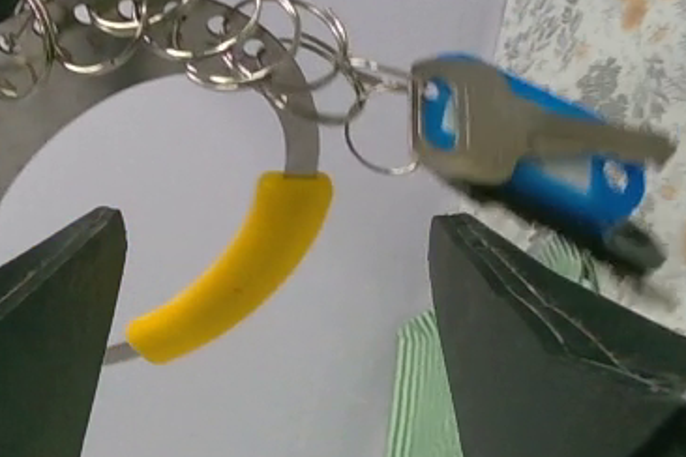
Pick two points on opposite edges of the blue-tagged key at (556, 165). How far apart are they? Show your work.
Actual size ≈ 4.5 cm
Edges: (413, 106), (640, 200)
Size in the image = √((640 - 413)² + (200 - 106)²) = 246 px
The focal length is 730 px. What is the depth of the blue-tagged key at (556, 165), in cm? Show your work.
Distance = focal length × actual size / size in the image = 730 × 4.5 / 246 = 13.4 cm
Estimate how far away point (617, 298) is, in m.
0.507
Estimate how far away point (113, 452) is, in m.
0.650
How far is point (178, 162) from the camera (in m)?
0.734
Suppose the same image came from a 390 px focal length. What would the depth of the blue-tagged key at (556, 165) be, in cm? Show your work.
Distance = focal length × actual size / size in the image = 390 × 4.5 / 246 = 7.1 cm
